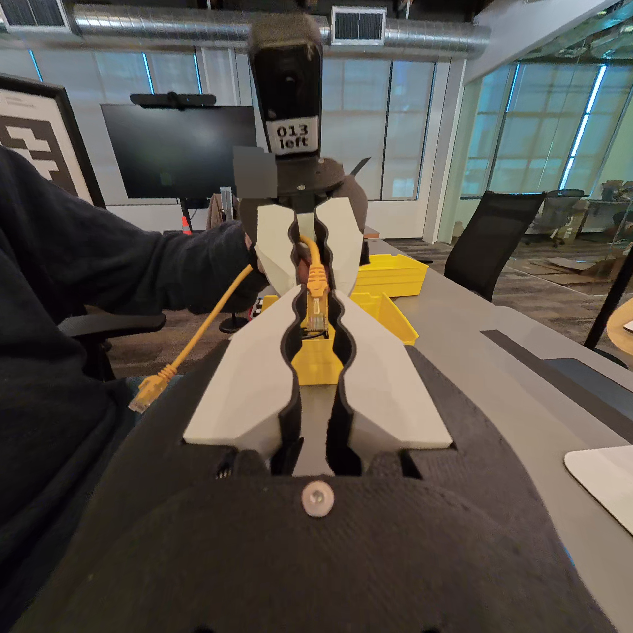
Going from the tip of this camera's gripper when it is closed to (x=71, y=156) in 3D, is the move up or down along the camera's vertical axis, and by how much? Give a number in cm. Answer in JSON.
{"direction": "up", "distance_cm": 35.9}

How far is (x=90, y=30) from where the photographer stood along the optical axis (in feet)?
10.496

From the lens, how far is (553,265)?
361.4cm

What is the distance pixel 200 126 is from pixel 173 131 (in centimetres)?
31.8

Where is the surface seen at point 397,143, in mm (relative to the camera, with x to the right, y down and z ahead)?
(1446, -3102, 4764)

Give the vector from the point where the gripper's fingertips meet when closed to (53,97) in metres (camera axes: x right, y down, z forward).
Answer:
(-0.572, -0.461, 0.424)

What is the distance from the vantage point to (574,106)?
452.0 centimetres

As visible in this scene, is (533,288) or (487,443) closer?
(487,443)

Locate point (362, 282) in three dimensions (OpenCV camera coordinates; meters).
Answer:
(0.147, -0.109, 0.840)

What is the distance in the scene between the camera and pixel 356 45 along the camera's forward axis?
346.4 cm

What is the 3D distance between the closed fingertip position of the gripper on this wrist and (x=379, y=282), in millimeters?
733

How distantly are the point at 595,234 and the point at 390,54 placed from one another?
4.773m

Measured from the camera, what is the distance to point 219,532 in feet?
0.148

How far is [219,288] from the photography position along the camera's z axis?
336 mm

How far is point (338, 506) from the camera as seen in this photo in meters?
0.049

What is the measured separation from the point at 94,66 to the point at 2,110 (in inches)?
197.37

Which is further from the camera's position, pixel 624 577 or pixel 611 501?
pixel 611 501

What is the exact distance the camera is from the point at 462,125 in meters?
4.424

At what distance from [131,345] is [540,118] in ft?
22.464

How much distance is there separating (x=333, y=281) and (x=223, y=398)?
0.100 metres

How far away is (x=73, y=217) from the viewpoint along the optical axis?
32.9cm

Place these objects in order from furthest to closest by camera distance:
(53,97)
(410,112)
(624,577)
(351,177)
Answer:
1. (410,112)
2. (53,97)
3. (624,577)
4. (351,177)

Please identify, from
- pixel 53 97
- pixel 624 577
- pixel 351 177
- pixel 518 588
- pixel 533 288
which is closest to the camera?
pixel 518 588

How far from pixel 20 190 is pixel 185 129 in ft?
12.062

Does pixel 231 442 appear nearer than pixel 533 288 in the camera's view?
Yes

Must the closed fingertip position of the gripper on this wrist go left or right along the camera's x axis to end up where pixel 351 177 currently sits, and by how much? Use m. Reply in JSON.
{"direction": "right", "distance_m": 0.028}

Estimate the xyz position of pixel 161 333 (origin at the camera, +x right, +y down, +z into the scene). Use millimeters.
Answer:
(-1239, 136, 2126)
